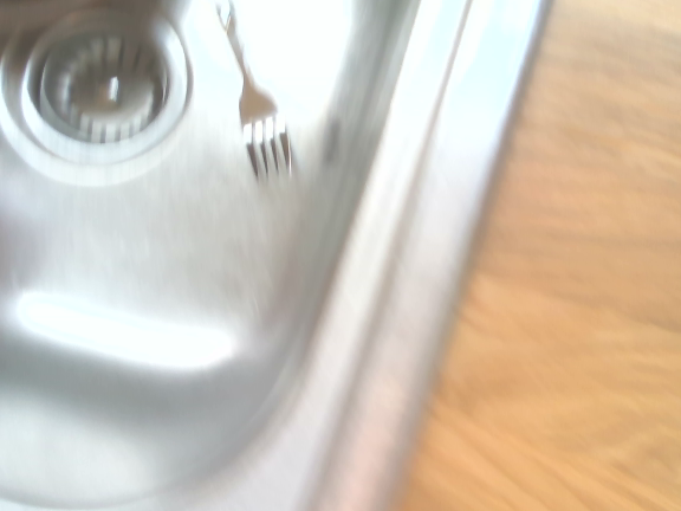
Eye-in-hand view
Farther one, the point at <662, 356> or the point at <11, 109>? Reply in plain English. Of the pair the point at <662, 356> and the point at <11, 109>, the one farther out is the point at <11, 109>.
Farther one, the point at <633, 55> or the point at <188, 120>? Reply in plain English. Of the pair the point at <633, 55> and the point at <188, 120>, the one farther out is the point at <188, 120>.
Estimate the camera's range to the point at <530, 2>. Reply in plain English. The distance from the camera to the point at <530, 2> comes out to 24.7 cm.
Please tell me the depth of the point at <361, 408> as seen from the camera. Reply in plain English. Relative to the camera, the point at <361, 408> sits at a depth of 24.5 cm.
What depth does the camera see the point at <358, 322> at? Reply in plain English. The point at <358, 322> sits 24.6 cm from the camera.
